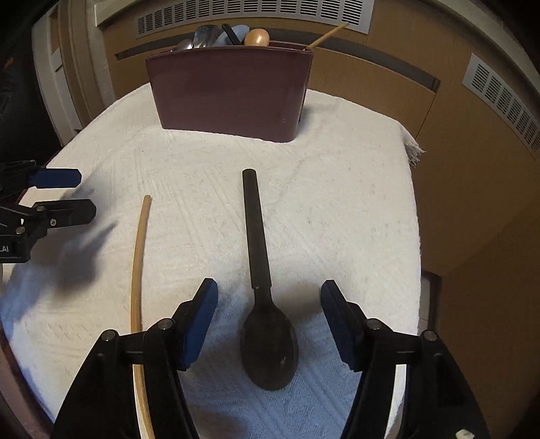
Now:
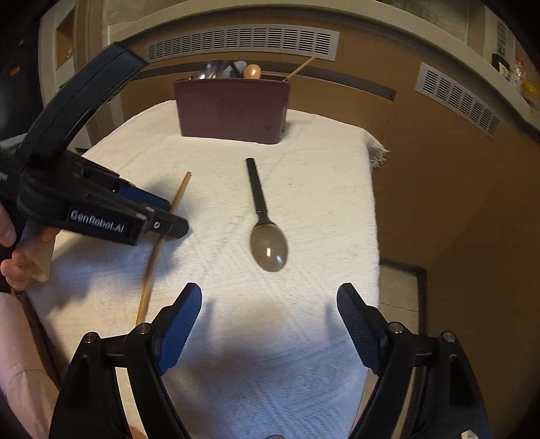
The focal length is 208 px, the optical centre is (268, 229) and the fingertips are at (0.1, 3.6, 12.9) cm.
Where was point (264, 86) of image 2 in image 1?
[274, 56]
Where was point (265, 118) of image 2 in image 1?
[276, 103]
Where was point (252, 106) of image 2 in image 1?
[256, 86]
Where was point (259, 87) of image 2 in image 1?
[267, 58]
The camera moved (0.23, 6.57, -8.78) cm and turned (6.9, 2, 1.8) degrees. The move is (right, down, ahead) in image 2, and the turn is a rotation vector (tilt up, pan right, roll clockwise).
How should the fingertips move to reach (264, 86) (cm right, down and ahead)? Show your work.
Same point in image 1: (274, 56)
Lens distortion: too large to triangulate
Depth ~ 23.6 cm
Right of the camera ~ -0.6 cm
Down from the camera ~ -19.6 cm
Offset = (right, down, depth) - fingertips = (-0.6, -19.6, 23.6) - (0.1, 3.6, 12.9) = (-0.7, -23.2, 10.7) cm
Between the fingers? no
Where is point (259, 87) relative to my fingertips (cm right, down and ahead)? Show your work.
Same point in image 1: (267, 58)
Lens distortion: too large to triangulate
Depth ~ 23.9 cm
Right of the camera ~ -1.3 cm
Down from the camera ~ -19.5 cm
Offset = (right, down, depth) - fingertips = (-1.3, -19.5, 23.9) - (0.1, 3.6, 12.9) = (-1.4, -23.1, 11.0) cm
Between the fingers? no
